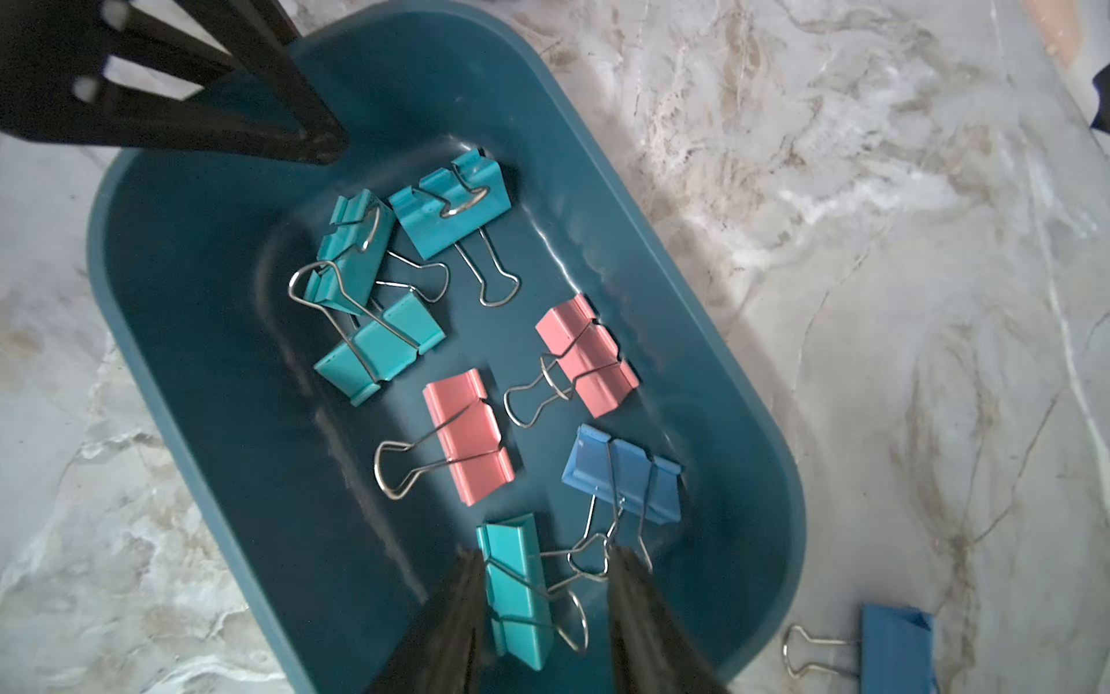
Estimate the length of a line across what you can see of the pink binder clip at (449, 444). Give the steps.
Physical span ≈ 6.0 cm
Endpoints: (374, 471), (498, 428)
Span in pixels = √((498 − 374)² + (471 − 428)²) = 131 px
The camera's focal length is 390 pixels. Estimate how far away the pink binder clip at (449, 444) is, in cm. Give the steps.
Distance = focal length × physical span / span in pixels = 390 × 6.0 / 131 = 17.9 cm
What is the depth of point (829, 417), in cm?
20.2
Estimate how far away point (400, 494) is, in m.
0.178
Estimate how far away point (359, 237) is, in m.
0.176
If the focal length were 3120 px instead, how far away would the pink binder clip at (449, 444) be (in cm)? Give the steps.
Distance = focal length × physical span / span in pixels = 3120 × 6.0 / 131 = 142.9 cm
